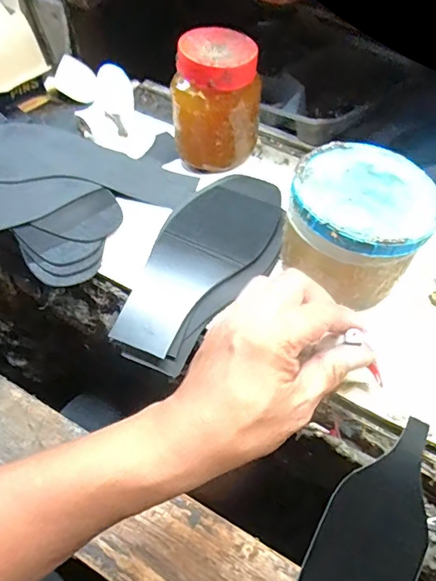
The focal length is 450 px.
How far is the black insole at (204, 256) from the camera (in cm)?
38.7
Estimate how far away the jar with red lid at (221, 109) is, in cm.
42.8
